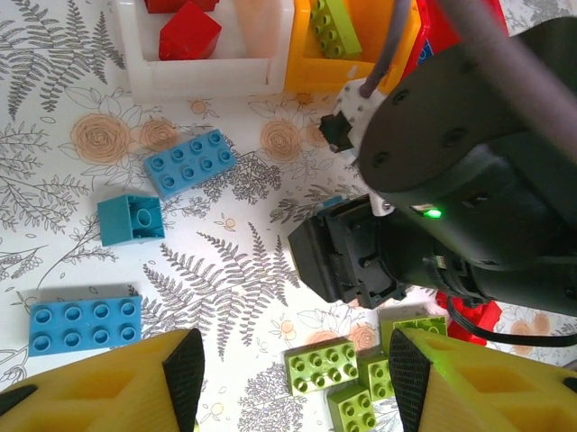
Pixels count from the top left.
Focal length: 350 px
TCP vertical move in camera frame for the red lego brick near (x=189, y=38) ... Up
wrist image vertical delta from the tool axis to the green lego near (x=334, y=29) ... Up 9 cm
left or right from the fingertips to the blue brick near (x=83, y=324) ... Left
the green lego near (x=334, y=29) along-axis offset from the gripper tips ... 31 cm
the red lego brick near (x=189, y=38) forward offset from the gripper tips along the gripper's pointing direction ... 23 cm
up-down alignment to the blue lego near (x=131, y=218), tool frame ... Down 4 cm
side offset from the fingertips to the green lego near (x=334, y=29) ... Right 4 cm
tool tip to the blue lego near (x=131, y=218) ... 19 cm
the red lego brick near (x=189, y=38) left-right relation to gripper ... Left
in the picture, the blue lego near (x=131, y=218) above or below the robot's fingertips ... Above
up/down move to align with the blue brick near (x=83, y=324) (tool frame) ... Down 9 cm
